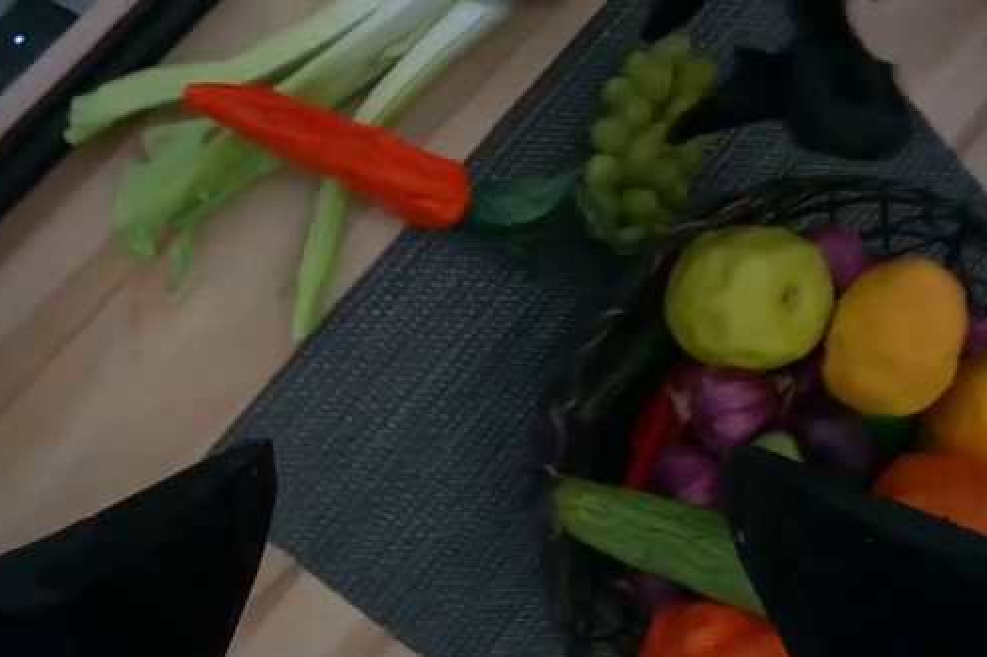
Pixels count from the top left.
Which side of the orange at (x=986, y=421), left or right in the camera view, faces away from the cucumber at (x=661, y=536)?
right
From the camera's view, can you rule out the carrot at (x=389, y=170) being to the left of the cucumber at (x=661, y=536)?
no
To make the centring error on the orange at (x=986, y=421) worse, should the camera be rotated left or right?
left
